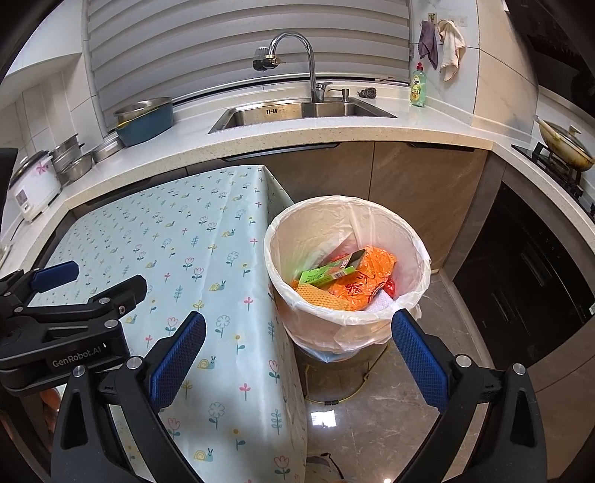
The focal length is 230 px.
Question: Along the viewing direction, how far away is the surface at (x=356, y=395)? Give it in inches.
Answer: 30.0 inches.

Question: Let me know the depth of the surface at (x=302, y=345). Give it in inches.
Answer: 13.5 inches.

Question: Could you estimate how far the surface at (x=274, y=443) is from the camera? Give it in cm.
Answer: 14.7 centimetres.

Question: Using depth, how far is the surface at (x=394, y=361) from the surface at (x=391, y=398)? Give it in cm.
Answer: 16.6 centimetres.

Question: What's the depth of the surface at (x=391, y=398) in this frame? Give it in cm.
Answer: 72.9 centimetres.

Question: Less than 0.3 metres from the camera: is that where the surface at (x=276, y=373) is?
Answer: Yep.

